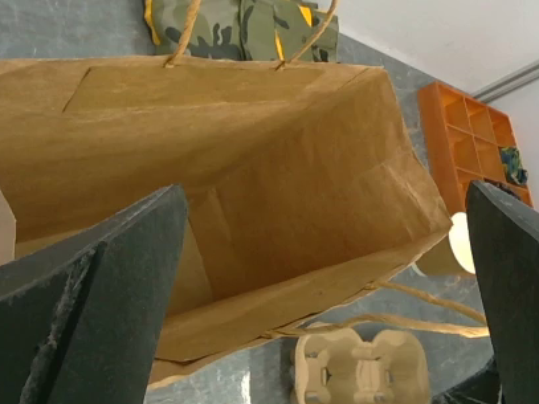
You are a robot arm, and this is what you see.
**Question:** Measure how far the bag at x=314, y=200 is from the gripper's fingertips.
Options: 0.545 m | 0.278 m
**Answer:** 0.278 m

